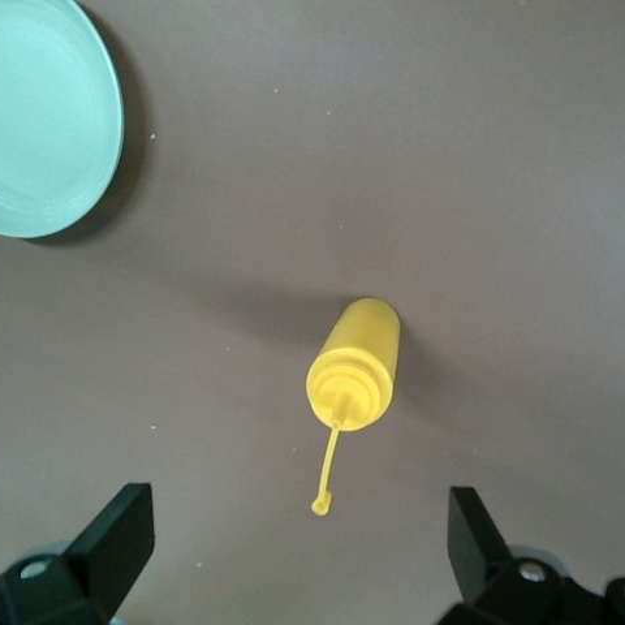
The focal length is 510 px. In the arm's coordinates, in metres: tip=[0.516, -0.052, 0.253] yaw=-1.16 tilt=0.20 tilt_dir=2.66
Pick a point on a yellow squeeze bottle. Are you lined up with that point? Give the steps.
Yellow squeeze bottle: at (352, 374)
Spot straight below the gripper: (347, 381)
Gap right in the image ≈ 0.002 m
Gap up in the image ≈ 0.002 m
Image right, in the arm's axes = (cos(yaw), sin(yaw)) = (cos(-1.16), sin(-1.16)) = (0.399, -0.917)
Image up, in the arm's axes = (-sin(yaw), cos(yaw)) = (0.917, 0.399)
Move = gap right * image right + gap up * image up = 0.002 * (0.399, -0.917) + 0.002 * (0.917, 0.399) = (0.003, -0.001) m
Target = tip + move = (0.516, -0.052) + (0.003, -0.001) = (0.519, -0.053) m
Length of the move = sqrt(0.003^2 + (-0.001)^2) = 0.003 m
Lined up (within 0.02 m)? 0.003 < 0.02, so yes
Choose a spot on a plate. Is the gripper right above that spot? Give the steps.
Plate: at (21, 117)
Spot straight below the gripper: (347, 381)
Gap right in the image ≈ -0.285 m
Gap up in the image ≈ 0.158 m
Image right, in the arm's axes = (cos(yaw), sin(yaw)) = (cos(-1.16), sin(-1.16)) = (0.399, -0.917)
Image up, in the arm's axes = (-sin(yaw), cos(yaw)) = (0.917, 0.399)
Move = gap right * image right + gap up * image up = -0.285 * (0.399, -0.917) + 0.158 * (0.917, 0.399) = (0.031, 0.324) m
Target = tip + move = (0.516, -0.052) + (0.031, 0.324) = (0.547, 0.272) m
Length of the move = sqrt(0.031^2 + 0.324^2) = 0.325 m
Lined up (within 0.02 m)? 0.325 >= 0.02, so no
